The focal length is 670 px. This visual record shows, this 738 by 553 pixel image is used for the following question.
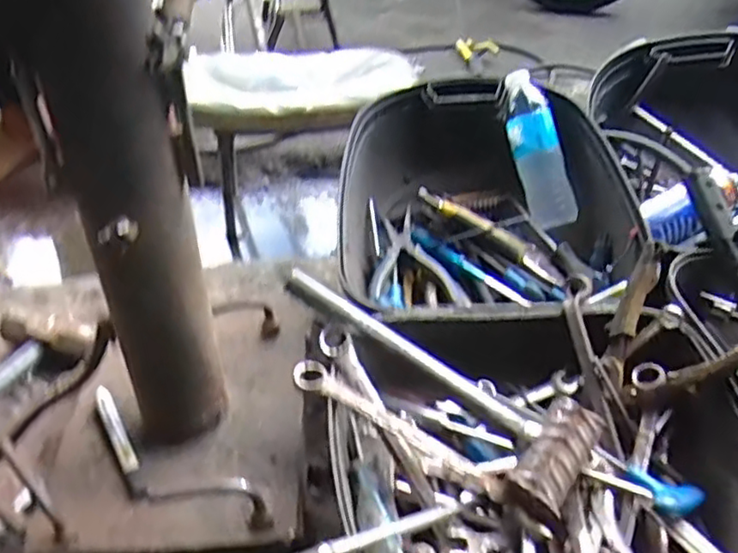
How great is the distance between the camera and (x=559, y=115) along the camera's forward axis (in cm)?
88.4

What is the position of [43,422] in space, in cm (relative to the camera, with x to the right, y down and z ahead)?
(-37.4, 16.7, 76.9)

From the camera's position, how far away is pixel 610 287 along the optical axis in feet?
2.53

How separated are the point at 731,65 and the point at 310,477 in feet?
3.08

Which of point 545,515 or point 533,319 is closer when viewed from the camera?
point 545,515

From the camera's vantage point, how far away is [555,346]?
27.91 inches

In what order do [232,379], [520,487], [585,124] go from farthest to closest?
[585,124]
[232,379]
[520,487]

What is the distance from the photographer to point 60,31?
441 mm

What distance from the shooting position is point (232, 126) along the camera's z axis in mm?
1163

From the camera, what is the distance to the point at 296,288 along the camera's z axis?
0.69m

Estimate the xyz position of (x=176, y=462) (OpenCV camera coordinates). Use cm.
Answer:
(-19.0, 18.4, 66.2)

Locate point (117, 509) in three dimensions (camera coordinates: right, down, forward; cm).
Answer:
(-23.1, 21.4, 61.6)

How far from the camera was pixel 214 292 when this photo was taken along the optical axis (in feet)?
3.30

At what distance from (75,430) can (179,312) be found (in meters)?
0.22

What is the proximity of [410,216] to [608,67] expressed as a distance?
0.51 m

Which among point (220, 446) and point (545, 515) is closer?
point (545, 515)

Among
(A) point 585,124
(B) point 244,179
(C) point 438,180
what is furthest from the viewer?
(B) point 244,179

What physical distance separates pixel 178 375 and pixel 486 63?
4.926 ft

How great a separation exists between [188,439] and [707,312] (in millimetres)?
631

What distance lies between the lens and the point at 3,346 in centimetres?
90.3

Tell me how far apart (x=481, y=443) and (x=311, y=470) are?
185 millimetres

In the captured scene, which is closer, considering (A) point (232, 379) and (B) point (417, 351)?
(B) point (417, 351)

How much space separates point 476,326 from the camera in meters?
0.71
